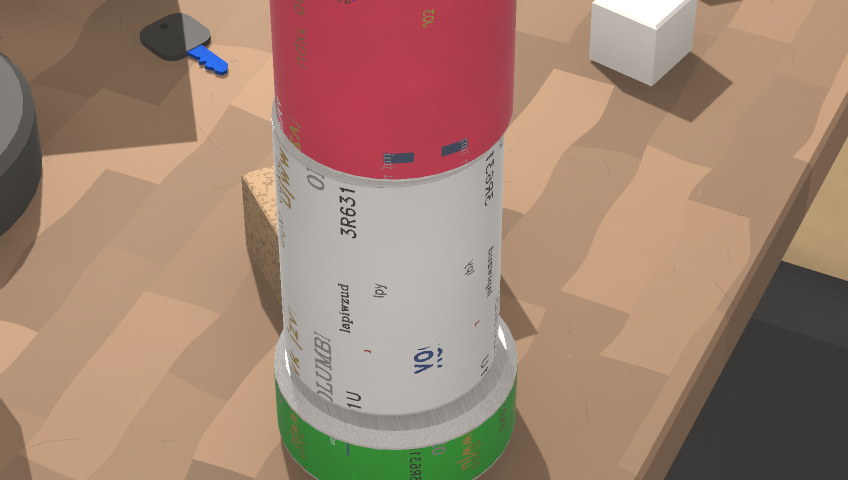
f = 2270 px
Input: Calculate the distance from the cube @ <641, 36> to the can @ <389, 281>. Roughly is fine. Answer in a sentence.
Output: Taking depth into account, the cube @ <641, 36> and the can @ <389, 281> are 0.26 metres apart.
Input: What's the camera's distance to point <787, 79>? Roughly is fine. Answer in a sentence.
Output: The scene depth at point <787, 79> is 0.96 metres.
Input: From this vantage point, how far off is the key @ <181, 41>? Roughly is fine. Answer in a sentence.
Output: The photo places the key @ <181, 41> at a depth of 0.97 metres.
